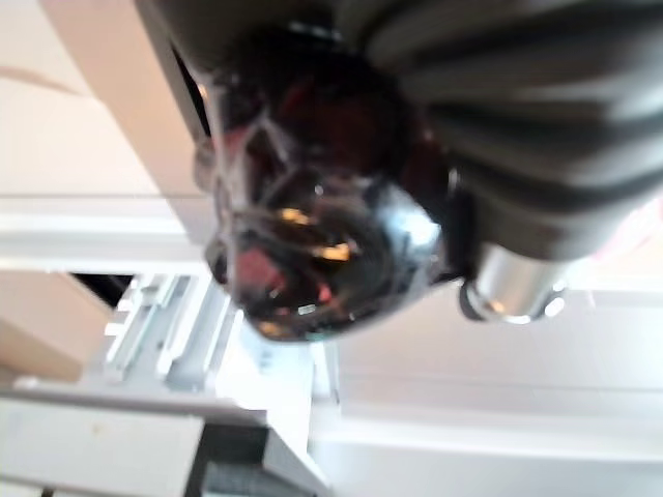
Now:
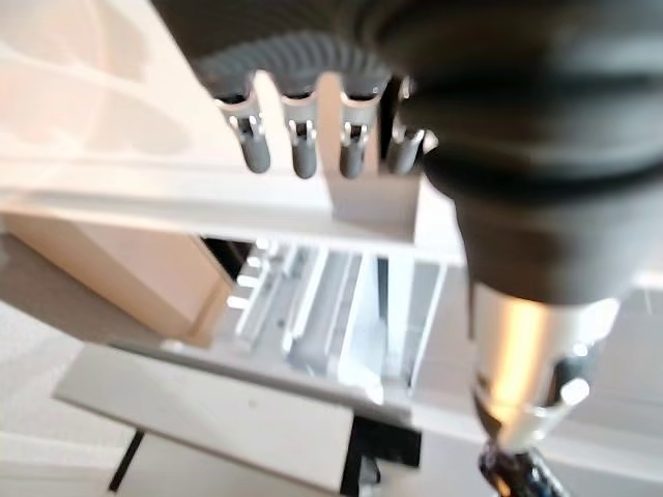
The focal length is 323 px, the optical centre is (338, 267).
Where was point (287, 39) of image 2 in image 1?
moved
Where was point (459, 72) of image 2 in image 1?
on the gripper
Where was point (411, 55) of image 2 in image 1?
on the gripper
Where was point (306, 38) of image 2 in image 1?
moved
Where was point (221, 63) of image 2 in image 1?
moved
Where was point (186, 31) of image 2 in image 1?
on the gripper
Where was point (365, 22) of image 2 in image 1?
on the gripper
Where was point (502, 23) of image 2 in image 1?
on the gripper
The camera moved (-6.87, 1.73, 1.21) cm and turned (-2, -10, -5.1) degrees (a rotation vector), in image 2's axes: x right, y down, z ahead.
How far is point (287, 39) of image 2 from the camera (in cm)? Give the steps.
Match in image 1: it moved, so can't triangulate
Depth by eye ≈ 6.7 cm
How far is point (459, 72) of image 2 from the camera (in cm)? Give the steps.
Match in image 1: it moves with the camera, so can't triangulate
Depth by eye ≈ 5.4 cm
